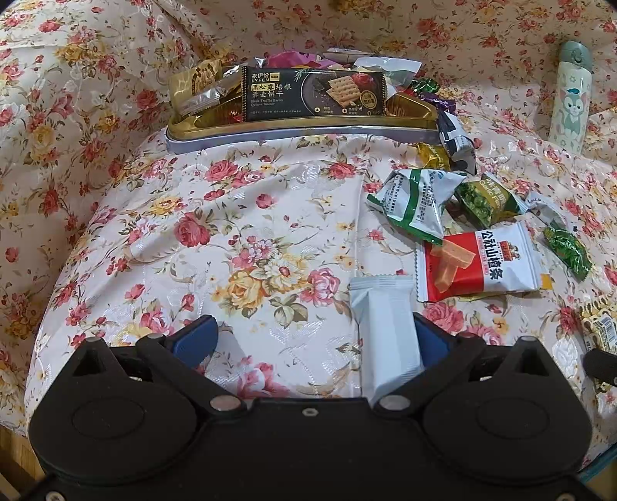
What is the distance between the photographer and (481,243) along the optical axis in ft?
0.521

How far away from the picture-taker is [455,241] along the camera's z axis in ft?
0.556

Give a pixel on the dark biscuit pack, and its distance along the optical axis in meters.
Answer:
(314, 94), 0.237 meters

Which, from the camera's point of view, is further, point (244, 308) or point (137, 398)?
point (244, 308)

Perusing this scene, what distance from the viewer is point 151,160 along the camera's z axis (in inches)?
10.16

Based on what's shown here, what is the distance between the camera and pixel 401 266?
17.7 cm

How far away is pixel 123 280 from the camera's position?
0.534ft

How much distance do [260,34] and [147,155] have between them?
244 millimetres

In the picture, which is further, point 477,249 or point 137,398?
point 477,249

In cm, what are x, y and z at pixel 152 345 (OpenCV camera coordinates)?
(-5.3, 3.2, 8.2)

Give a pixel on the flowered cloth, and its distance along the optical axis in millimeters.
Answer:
[239, 231], 195 millimeters

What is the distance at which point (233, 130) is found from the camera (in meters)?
0.241

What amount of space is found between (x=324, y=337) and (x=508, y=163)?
270 mm

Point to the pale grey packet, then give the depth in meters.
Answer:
[385, 335], 0.123 meters

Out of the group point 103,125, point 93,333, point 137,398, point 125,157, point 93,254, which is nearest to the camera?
point 137,398

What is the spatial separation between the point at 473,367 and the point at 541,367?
0.024 m

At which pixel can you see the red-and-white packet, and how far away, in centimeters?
[481, 262], 15.0 centimeters

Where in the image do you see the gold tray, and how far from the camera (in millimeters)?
[301,123], 240 millimeters

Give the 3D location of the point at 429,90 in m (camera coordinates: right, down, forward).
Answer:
(0.136, -0.187, 0.277)

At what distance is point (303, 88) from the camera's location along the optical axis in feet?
0.770

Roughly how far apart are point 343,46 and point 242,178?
284mm

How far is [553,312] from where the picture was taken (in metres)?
0.147
